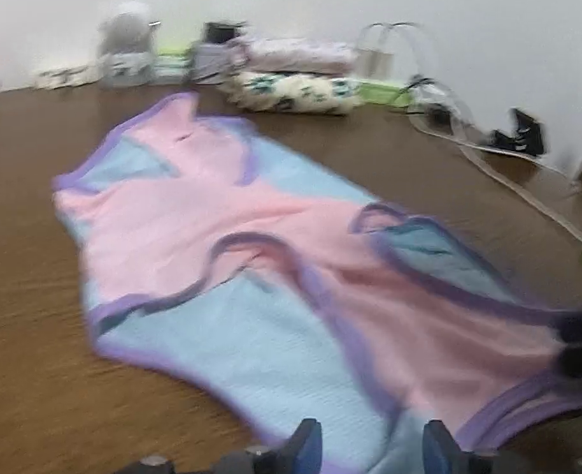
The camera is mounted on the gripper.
As for the spot at pixel x=48, y=37 and the spot at pixel x=126, y=292, the farther away is the spot at pixel x=48, y=37.
Taking depth into account, the spot at pixel x=203, y=219 and the spot at pixel x=48, y=37 are 56.8cm apart.
Checking the spot at pixel x=445, y=344 against the spot at pixel x=176, y=23, the farther from the camera turns out to be the spot at pixel x=176, y=23.
Measured from the camera, the spot at pixel x=302, y=225 is 33.0cm away.
In this image, the depth of the spot at pixel x=530, y=30 is roughly 93.3cm.
